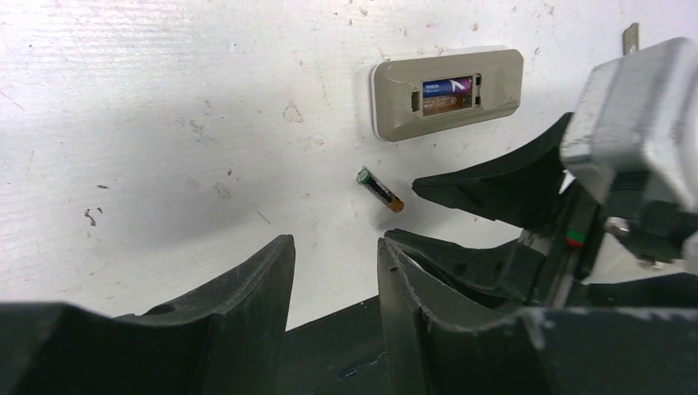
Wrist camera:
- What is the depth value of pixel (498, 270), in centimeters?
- 15.1 centimetres from the camera.
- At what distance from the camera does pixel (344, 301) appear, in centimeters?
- Roughly 26.6 centimetres from the viewpoint.
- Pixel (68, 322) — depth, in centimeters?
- About 3.5 centimetres.
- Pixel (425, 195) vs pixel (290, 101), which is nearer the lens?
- Pixel (290, 101).
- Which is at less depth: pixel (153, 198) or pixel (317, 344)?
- I'd say pixel (153, 198).
